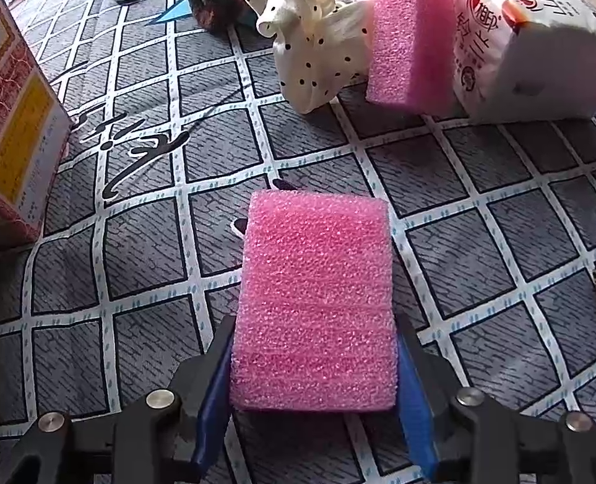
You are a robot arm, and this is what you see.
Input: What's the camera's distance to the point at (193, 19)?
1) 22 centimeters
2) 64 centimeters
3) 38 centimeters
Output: 1
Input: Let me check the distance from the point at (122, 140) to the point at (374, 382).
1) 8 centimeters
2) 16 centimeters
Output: 2
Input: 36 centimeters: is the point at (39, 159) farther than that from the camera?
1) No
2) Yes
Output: 1
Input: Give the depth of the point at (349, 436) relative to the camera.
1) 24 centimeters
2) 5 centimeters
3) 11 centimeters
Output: 3
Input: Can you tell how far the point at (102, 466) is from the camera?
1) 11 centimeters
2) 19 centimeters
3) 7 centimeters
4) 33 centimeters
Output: 3
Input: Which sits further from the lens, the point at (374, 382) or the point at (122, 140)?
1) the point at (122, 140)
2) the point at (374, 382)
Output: 1
